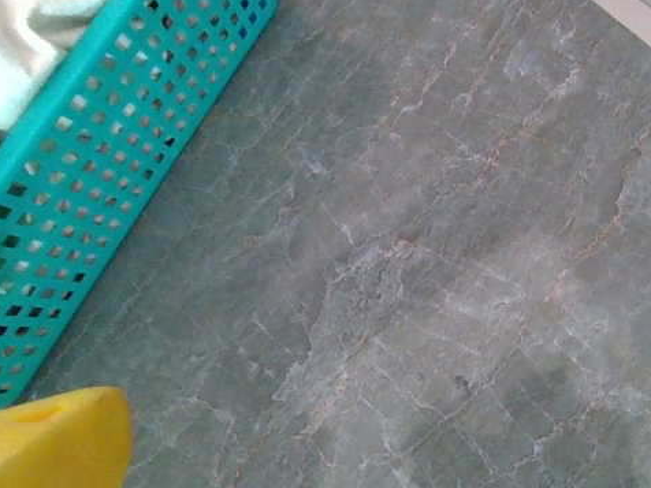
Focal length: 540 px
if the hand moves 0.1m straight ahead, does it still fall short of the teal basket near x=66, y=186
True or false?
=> true
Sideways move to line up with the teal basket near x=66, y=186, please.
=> 5.6in left
